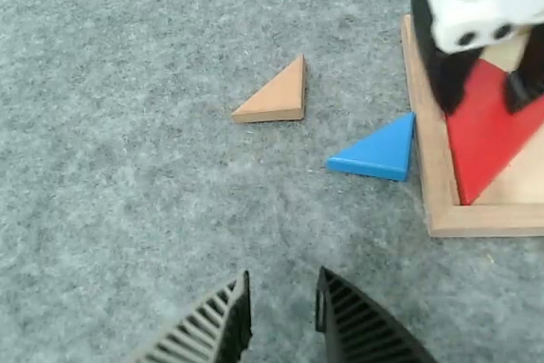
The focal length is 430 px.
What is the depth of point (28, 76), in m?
0.239
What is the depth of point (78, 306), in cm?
17.7
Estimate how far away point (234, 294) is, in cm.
11.8
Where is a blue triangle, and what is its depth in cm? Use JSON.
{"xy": [377, 154], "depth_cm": 18.7}
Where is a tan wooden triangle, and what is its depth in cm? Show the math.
Position in the image: (279, 100)
Endpoints: (265, 85), (296, 121)
Size in pixels = √((296 − 265)² + (121 − 85)²) = 48 px
Physical size ≈ 2.4 cm
Depth = focal length × physical size / size in pixels = 430 × 2.4 / 48 = 21.5 cm
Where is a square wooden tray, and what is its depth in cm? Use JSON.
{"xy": [524, 221], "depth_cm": 16.9}
